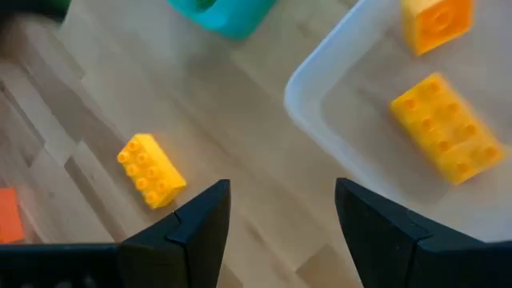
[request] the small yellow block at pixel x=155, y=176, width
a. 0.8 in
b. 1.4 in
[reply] b
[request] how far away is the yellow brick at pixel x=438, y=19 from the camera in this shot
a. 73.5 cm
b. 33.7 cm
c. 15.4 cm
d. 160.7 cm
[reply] c
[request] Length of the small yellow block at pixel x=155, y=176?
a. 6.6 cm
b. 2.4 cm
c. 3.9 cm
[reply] a
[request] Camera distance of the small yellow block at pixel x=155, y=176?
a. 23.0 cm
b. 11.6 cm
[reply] a
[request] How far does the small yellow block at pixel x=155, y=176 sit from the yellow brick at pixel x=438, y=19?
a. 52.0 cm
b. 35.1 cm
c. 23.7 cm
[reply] c
